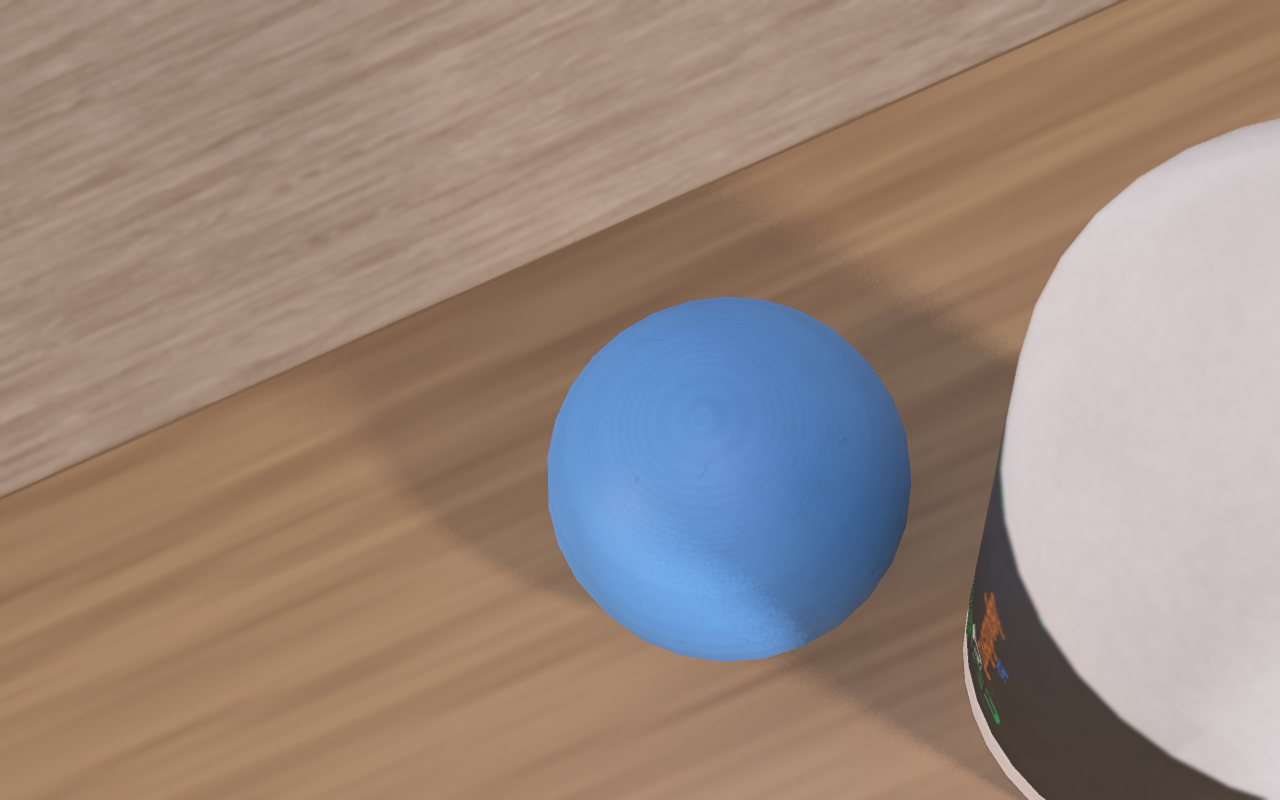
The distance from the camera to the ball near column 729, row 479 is 7.4 inches.
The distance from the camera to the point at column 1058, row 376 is 4.6 inches.
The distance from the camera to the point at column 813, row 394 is 7.6 inches.
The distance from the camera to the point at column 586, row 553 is 7.9 inches.
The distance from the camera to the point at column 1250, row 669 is 4.1 inches.
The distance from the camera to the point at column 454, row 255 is 52.5 inches.
